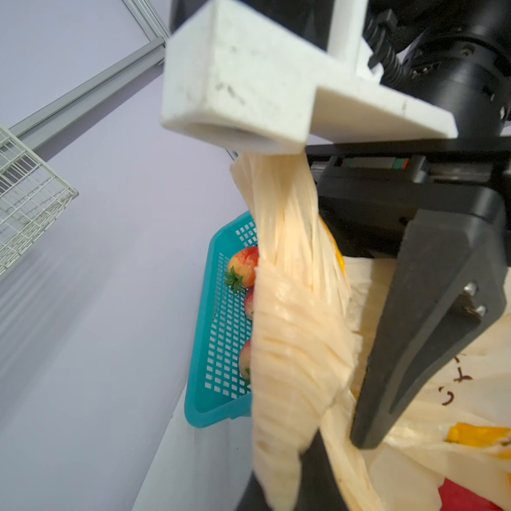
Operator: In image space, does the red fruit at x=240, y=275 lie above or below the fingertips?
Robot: Above.
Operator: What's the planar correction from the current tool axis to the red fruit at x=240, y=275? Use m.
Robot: 0.084 m to the left; 0.160 m down.
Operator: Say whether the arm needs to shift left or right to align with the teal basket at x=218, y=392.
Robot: Left.
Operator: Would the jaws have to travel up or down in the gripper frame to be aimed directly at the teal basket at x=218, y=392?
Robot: Down.
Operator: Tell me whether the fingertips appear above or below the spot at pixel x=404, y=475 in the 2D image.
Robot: Above.
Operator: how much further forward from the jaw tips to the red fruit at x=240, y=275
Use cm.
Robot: Roughly 34.9 cm.
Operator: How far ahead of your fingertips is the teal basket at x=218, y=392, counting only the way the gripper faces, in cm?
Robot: Roughly 18.4 cm.
